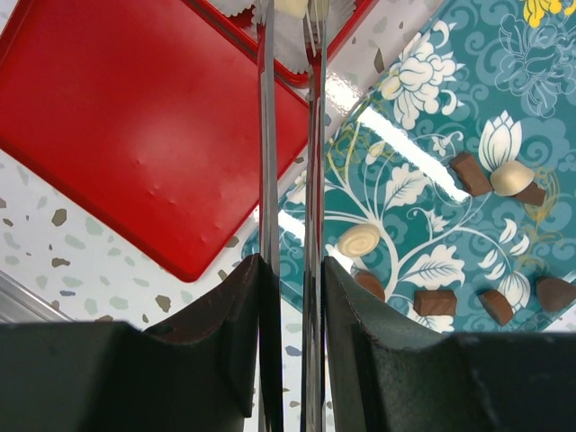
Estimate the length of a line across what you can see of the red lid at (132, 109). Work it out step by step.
Real size ≈ 20.0 cm
Endpoints: (69, 196), (200, 18)
Size in the image = √((200 − 69)² + (196 − 18)²) = 221 px
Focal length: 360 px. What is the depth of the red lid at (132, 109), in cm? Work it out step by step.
Depth = focal length × real size / size in the image = 360 × 20.0 / 221 = 32.6 cm
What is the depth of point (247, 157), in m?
0.311
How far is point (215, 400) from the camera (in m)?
0.064
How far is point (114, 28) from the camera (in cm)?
28.8
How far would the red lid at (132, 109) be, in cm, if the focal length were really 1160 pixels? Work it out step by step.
Depth = focal length × real size / size in the image = 1160 × 20.0 / 221 = 105.0 cm
